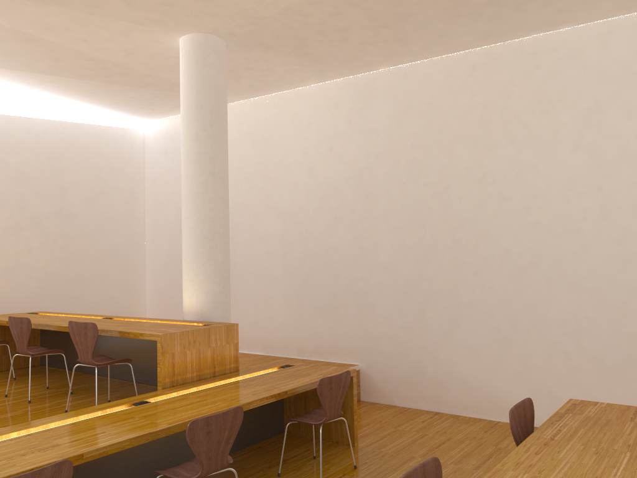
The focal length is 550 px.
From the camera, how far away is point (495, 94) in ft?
16.6

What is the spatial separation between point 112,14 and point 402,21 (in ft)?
7.96

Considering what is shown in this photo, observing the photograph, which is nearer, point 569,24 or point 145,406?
point 145,406

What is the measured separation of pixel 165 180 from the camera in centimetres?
786

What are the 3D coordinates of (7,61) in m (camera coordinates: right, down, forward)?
(-3.17, -1.81, 5.61)

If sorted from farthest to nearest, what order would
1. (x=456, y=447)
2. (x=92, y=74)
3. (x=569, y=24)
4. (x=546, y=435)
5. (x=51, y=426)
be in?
1. (x=92, y=74)
2. (x=569, y=24)
3. (x=456, y=447)
4. (x=51, y=426)
5. (x=546, y=435)

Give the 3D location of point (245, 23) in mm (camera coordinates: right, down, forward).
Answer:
(-633, -1867, 4777)

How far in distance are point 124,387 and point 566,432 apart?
3.79 m

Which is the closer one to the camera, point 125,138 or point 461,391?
point 461,391

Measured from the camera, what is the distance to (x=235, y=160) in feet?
23.1

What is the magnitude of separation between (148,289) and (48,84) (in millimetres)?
3097

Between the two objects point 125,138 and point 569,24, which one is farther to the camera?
point 125,138

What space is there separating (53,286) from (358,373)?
4028 millimetres

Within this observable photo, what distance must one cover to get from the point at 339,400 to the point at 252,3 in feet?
10.3

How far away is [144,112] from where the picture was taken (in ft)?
24.9

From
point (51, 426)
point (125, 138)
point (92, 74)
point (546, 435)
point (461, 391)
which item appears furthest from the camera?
point (125, 138)

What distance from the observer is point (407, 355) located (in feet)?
18.1

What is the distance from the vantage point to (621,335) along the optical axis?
4401 mm

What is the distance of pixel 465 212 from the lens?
520 cm

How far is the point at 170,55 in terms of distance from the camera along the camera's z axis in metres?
5.47

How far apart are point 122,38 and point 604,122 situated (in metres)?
4.27

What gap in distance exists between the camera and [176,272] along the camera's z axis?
7.66 m

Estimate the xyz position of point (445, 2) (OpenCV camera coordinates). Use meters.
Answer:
(1.00, -1.85, 4.33)
